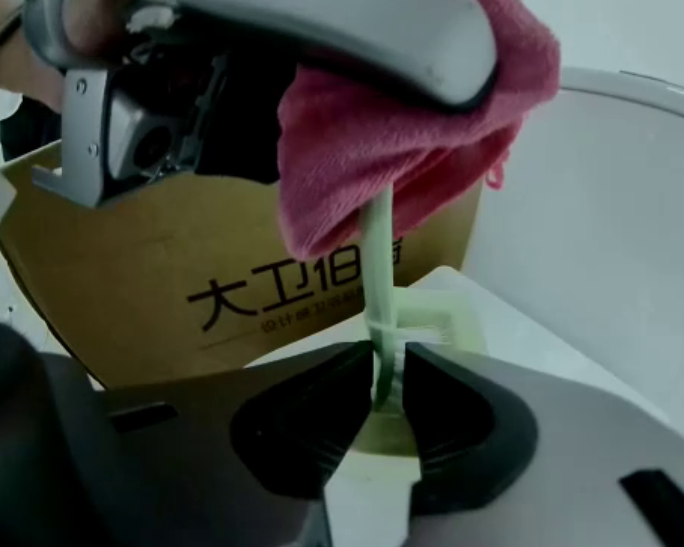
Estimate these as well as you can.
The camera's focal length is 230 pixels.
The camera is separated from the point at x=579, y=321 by 0.187 m.
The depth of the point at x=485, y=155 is 0.072 m.
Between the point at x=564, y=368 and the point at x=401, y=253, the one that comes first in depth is the point at x=564, y=368.
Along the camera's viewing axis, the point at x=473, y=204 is 0.447 m out.
